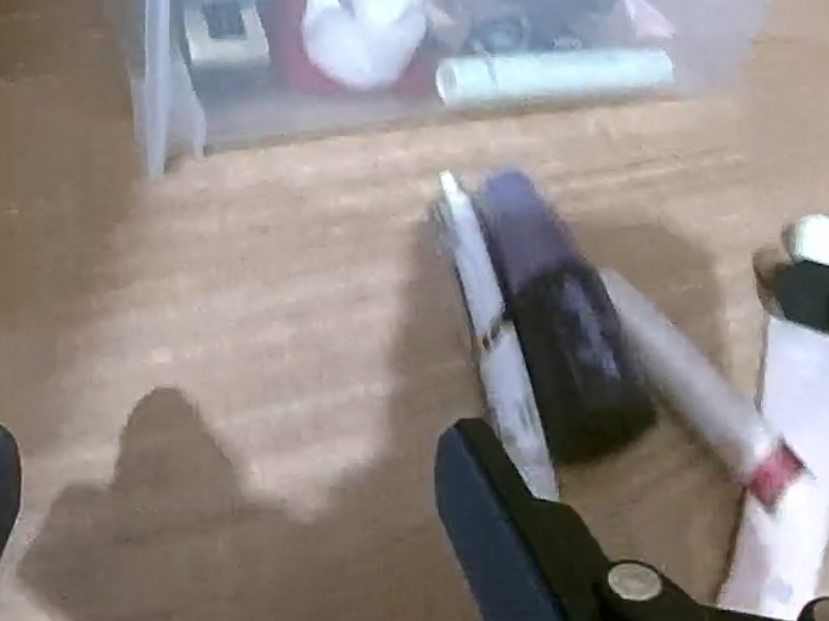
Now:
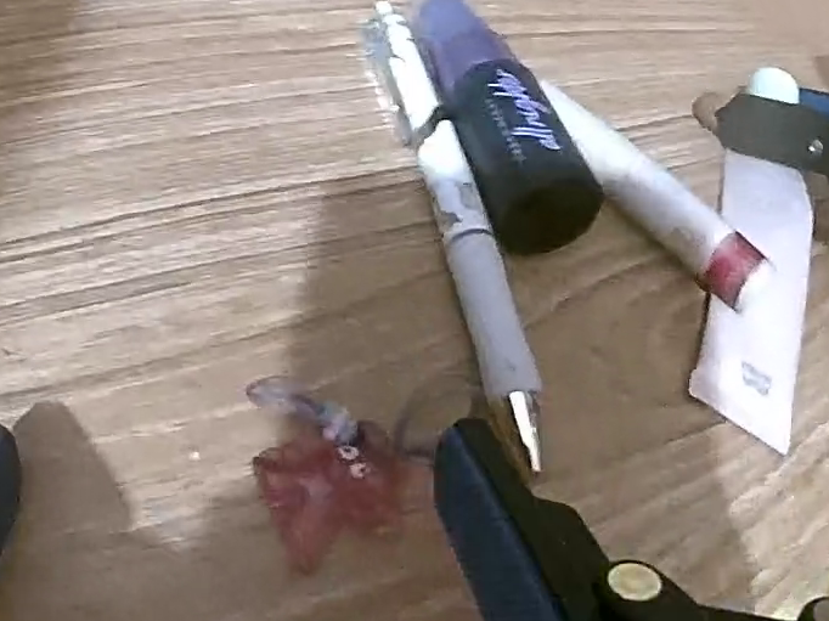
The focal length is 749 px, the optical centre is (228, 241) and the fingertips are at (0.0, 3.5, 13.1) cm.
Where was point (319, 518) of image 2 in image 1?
out of view
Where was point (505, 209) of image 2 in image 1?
[562, 430]
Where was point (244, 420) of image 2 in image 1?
out of view
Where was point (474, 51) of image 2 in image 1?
[540, 247]
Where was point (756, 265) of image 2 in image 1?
[796, 476]
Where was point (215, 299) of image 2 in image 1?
[279, 532]
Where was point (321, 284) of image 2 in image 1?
[381, 509]
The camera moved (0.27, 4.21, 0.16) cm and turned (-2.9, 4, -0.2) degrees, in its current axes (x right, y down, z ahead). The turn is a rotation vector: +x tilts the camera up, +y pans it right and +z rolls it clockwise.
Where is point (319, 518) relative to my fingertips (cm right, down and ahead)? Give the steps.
Same point in image 1: out of view, so can't triangulate
Depth by eye ≈ 12.5 cm
Right of the camera ≈ 1.6 cm
Down from the camera ≈ 4.9 cm
From the fingertips = (right, down, depth) - fingertips = (1.6, 4.9, 12.5) - (0.0, 3.5, 13.1) = (1.6, 1.4, -0.6) cm
Is that point where the fingertips would close? maybe
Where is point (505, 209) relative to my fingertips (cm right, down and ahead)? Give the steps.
Same point in image 1: (562, 430)
Lens distortion: too large to triangulate
Depth by eye ≈ 15.6 cm
Right of the camera ≈ 6.0 cm
Down from the camera ≈ -0.7 cm
From the fingertips = (right, down, depth) - fingertips = (6.0, -0.7, 15.6) - (0.0, 3.5, 13.1) = (6.0, -4.2, 2.5) cm
Is that point where the fingertips would close? no
